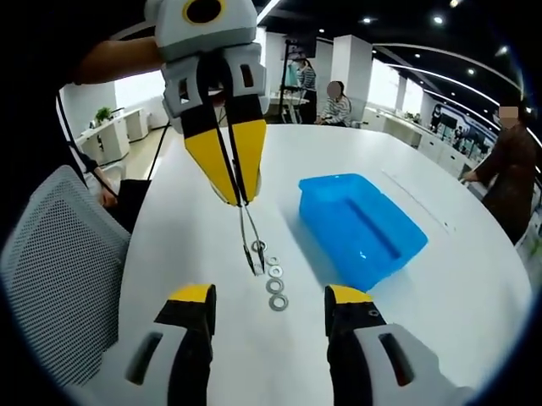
lens-to-washers near (x=274, y=285) distance	17.8 cm.
camera range to the container near (x=361, y=225)	25.4 cm.
Distance (the washers near (x=274, y=285), the container near (x=361, y=225))	16.5 cm.
camera range to the tweezers near (x=261, y=257)	20.4 cm.
camera range to point (x=147, y=220)	23.7 cm.
more distant: point (x=336, y=289) or point (x=312, y=274)	Point (x=312, y=274).
far object point (x=237, y=157) vs point (x=255, y=222)	Point (x=255, y=222).
